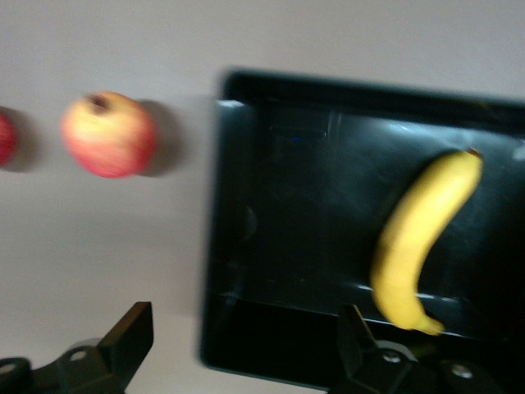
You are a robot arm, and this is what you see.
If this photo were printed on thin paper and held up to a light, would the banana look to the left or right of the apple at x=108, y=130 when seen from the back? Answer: left
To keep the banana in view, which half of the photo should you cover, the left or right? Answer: left
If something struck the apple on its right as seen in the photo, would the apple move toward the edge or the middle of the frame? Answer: the edge
